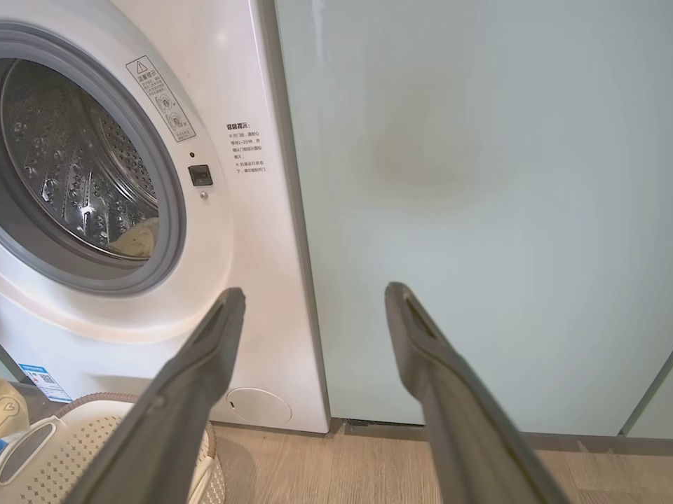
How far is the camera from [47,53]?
29.8 cm

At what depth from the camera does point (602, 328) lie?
0.395 m

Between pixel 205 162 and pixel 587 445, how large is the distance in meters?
0.733

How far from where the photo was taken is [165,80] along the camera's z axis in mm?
307

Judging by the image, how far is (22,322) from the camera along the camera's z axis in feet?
1.724

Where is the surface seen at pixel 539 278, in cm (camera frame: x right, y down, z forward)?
(21.1, 2.8, 36.8)

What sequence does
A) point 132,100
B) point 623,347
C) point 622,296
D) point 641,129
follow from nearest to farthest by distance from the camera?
point 641,129
point 132,100
point 622,296
point 623,347

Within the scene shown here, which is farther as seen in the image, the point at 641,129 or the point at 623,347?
the point at 623,347

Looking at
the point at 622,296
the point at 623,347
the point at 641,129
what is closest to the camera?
the point at 641,129

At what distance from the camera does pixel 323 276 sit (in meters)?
0.395

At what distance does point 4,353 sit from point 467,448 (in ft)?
2.860

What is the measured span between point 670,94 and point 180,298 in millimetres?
551

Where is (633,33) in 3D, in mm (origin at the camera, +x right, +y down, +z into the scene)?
(215, -158, 246)

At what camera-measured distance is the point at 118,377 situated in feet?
1.885

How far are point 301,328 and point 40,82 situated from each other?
0.452 meters

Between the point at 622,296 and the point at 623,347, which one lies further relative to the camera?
the point at 623,347

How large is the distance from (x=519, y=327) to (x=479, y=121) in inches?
9.70

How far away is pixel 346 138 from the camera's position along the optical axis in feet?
1.007

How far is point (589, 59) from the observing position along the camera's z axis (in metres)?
0.258

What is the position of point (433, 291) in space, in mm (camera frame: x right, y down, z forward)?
(108, 44, 390)

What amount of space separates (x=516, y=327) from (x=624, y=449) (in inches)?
15.44

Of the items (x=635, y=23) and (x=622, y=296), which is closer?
(x=635, y=23)

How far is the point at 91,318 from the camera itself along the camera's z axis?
0.513 m
